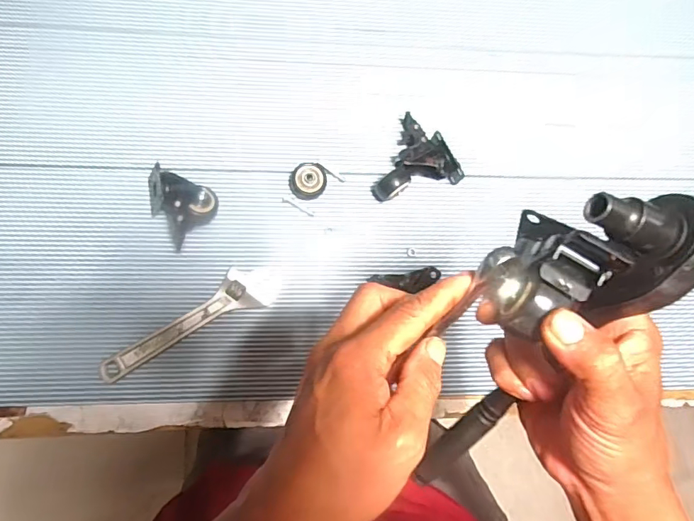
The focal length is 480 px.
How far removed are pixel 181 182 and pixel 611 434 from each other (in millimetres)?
408

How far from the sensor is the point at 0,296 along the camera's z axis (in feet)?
1.671

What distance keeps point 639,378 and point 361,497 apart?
150 mm

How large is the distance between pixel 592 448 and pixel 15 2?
0.691m

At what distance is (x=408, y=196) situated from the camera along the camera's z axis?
0.548 meters

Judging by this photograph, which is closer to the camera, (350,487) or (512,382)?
(350,487)

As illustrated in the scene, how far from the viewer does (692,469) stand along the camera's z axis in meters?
1.405

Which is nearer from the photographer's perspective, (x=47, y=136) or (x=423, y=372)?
(x=423, y=372)

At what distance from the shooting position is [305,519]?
22.1 centimetres

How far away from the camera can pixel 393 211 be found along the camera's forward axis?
1.780 ft

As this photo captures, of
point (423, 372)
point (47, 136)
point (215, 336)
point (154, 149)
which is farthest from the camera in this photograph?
point (154, 149)

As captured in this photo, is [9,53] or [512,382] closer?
[512,382]

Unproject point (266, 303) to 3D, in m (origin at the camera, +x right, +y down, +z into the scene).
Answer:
(-0.085, 0.045, 0.503)

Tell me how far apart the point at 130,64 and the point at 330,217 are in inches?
13.59

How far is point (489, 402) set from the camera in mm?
305

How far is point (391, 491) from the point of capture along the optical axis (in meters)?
0.230

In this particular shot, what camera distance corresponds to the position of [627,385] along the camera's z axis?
224 millimetres

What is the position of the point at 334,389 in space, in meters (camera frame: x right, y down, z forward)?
(-0.006, 0.063, 0.234)

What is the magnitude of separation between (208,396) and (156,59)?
1.454ft

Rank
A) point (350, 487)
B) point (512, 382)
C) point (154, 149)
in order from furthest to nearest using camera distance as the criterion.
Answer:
1. point (154, 149)
2. point (512, 382)
3. point (350, 487)

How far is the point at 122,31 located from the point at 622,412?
0.662m

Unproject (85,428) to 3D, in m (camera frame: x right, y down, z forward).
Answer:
(-0.275, 0.176, 0.491)

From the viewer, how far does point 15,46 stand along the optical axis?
52.8cm
